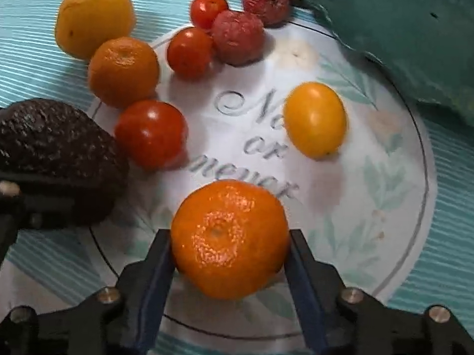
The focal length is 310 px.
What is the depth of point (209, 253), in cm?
9.7
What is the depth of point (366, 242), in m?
0.131
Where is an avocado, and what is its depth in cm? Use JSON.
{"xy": [40, 137], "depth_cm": 10.3}
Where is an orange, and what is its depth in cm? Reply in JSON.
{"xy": [229, 227], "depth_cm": 9.9}
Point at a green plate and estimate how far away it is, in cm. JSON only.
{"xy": [451, 44], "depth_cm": 17.9}
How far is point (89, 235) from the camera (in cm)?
13.8
